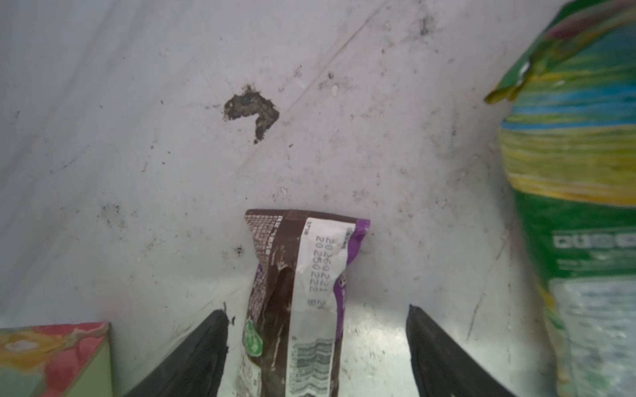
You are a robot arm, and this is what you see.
What horizontal-and-vertical displacement aligns the gripper with the brown wrapper at pixel (296,275)?
Answer:
0.006 m left, 0.015 m up.
How far must I push the gripper forward so the fingertips line up with the brown wrapper at pixel (296,275)?
Answer:
0.008 m.
